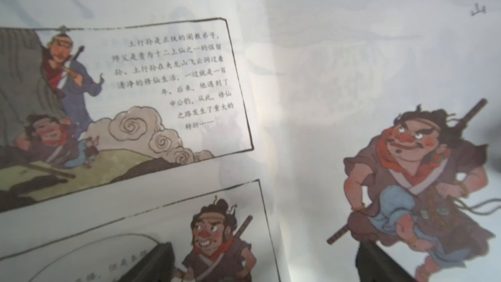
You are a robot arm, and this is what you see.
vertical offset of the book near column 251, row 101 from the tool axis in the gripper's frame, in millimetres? Go 44 millimetres up.
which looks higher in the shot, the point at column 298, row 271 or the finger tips In the shot, the finger tips appear higher than the point at column 298, row 271.
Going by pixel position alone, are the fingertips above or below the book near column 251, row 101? In the image, the fingertips are below the book near column 251, row 101.
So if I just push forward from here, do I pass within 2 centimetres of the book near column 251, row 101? No
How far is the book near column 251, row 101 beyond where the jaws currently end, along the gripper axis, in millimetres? It's 55 millimetres.
